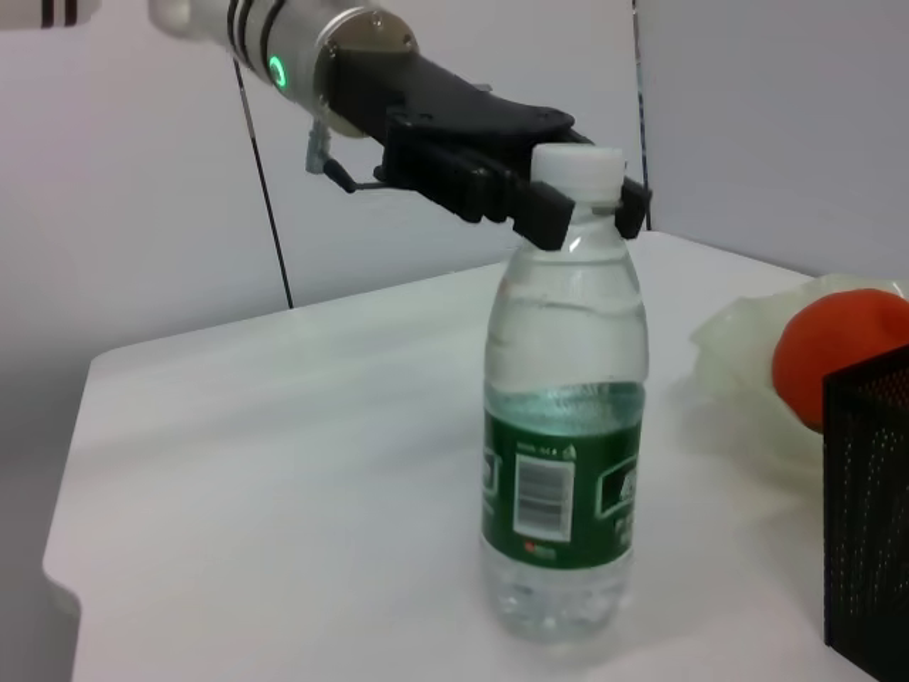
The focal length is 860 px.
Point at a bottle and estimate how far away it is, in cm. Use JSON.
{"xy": [565, 344], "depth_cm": 30.1}
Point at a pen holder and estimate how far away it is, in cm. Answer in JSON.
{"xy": [867, 397], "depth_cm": 27.0}
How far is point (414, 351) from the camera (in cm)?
69.6
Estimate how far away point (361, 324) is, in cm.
78.3
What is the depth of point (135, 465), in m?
0.566
